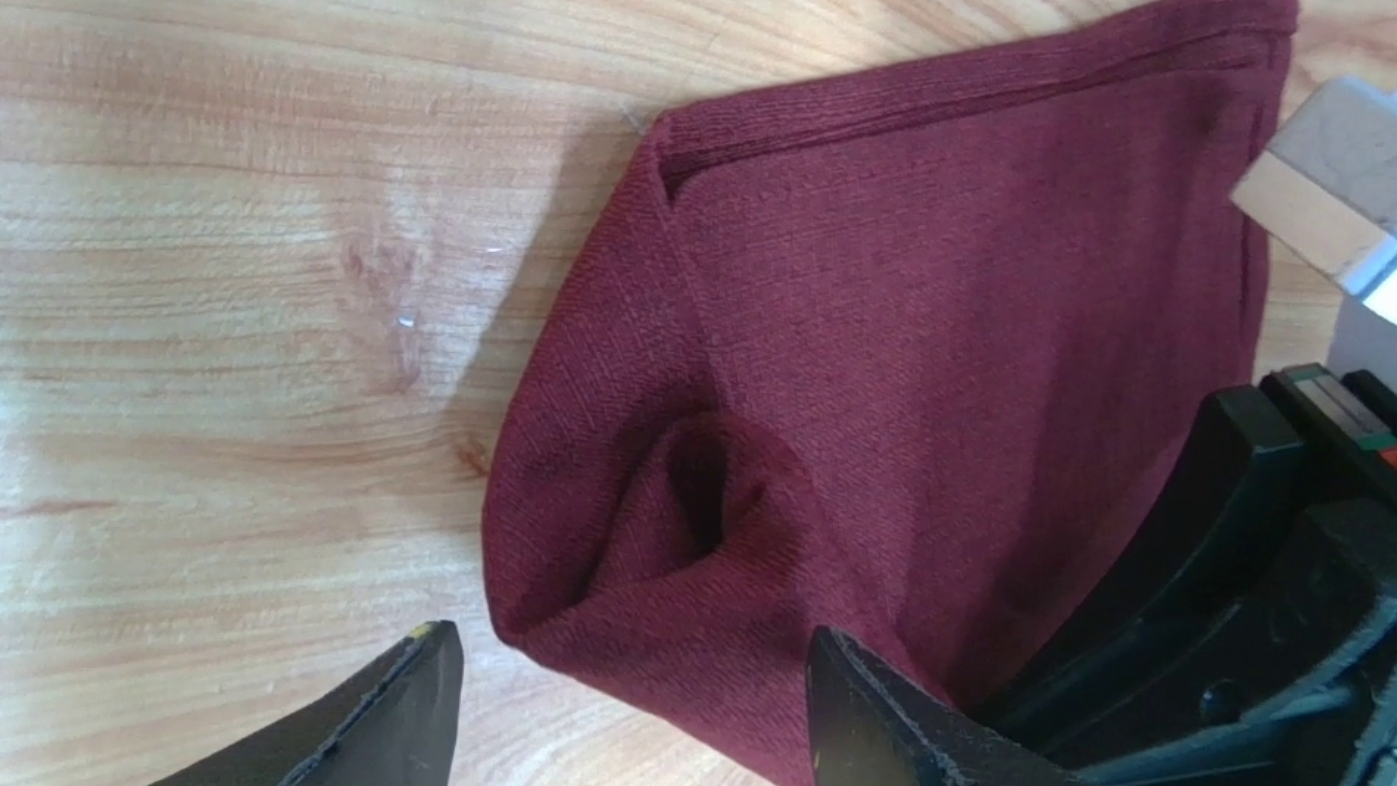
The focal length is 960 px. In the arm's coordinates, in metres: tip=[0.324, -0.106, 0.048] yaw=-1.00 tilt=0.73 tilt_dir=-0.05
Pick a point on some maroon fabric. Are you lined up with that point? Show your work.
Maroon fabric: pixel (901, 326)
Going straight down, the gripper lands at: (574, 604)
Error right in the image ≈ 0.084 m
Error up in the image ≈ 0.044 m
Image right, in the arm's axes = (cos(yaw), sin(yaw)) = (cos(-1.00), sin(-1.00)) = (0.540, -0.841)
Image up, in the arm's axes = (-sin(yaw), cos(yaw)) = (0.841, 0.540)
Move = error right * image right + error up * image up = 0.084 * (0.540, -0.841) + 0.044 * (0.841, 0.540) = (0.082, -0.047) m
New position = tip + move = (0.324, -0.106) + (0.082, -0.047) = (0.406, -0.153) m
Distance to move = sqrt(0.082^2 + (-0.047)^2) = 0.095 m
Lined up (within 0.02 m)? 0.095 >= 0.02, so no
